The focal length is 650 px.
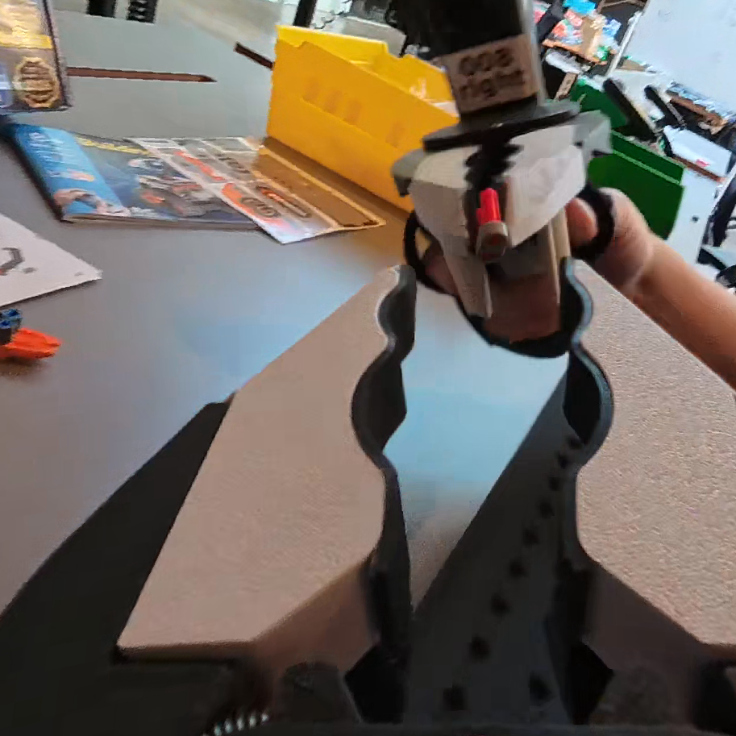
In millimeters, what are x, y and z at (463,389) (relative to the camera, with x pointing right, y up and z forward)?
(63, -12, 390)

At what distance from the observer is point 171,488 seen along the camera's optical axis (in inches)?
3.45

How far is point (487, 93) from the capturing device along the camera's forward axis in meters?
0.30

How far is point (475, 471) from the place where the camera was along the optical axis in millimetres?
331

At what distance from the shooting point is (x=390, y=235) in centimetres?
55.4

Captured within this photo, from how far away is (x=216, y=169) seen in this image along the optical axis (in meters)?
0.54

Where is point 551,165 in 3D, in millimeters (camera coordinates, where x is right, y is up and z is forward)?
(61, 66, 198)

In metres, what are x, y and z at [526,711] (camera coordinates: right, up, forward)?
(0.053, -0.109, 0.209)

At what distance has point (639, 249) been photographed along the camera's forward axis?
0.32 m

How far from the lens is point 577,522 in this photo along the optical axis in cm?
7.4

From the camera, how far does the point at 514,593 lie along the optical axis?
246mm

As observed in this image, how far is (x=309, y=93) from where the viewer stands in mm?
607
